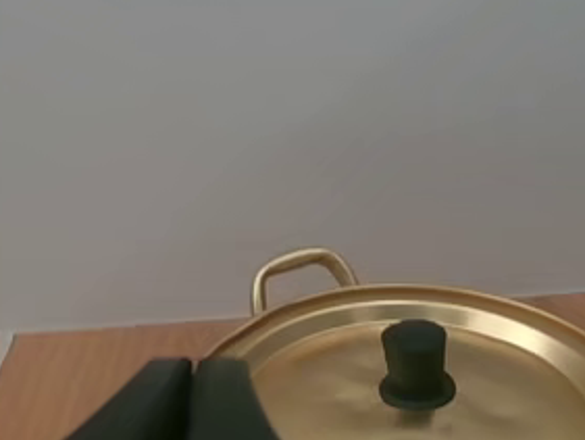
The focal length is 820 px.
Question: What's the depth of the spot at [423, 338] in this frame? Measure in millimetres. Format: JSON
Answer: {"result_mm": 291}

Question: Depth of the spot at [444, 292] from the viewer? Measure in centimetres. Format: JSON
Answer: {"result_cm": 37.5}

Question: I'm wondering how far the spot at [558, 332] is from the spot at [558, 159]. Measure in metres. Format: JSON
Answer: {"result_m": 0.176}

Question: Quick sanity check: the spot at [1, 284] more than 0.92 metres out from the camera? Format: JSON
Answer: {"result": false}

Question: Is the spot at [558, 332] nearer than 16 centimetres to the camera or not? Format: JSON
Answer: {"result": false}

